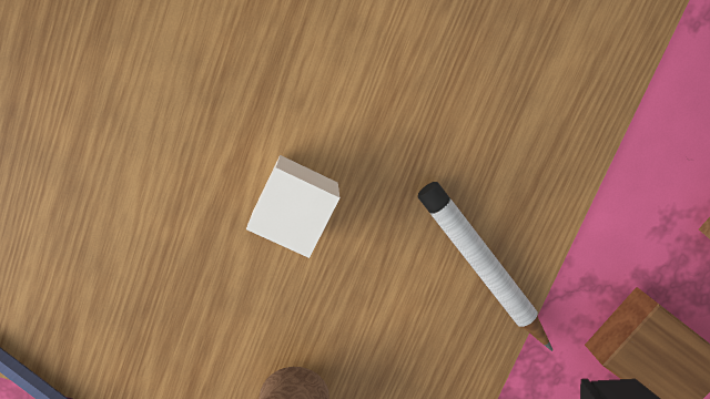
depth at the block at x=294, y=206: 30 centimetres
camera range to the marker at x=482, y=259: 34 centimetres
point x=557, y=360 distance to camera: 37 centimetres
spatial distance the pencil at x=27, y=378 to point x=13, y=341: 2 centimetres
